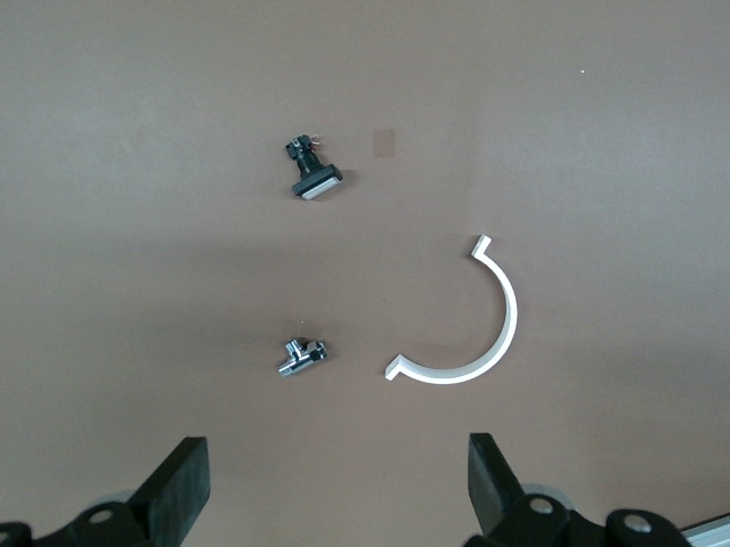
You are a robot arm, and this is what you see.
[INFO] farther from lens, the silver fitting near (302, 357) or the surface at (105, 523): the silver fitting near (302, 357)
